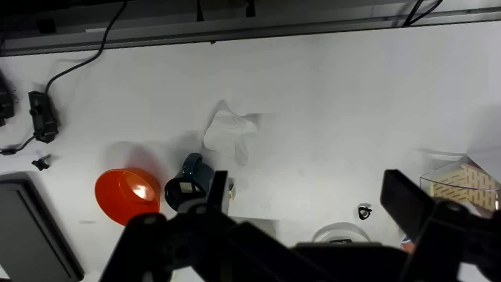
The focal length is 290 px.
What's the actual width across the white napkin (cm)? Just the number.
9.9
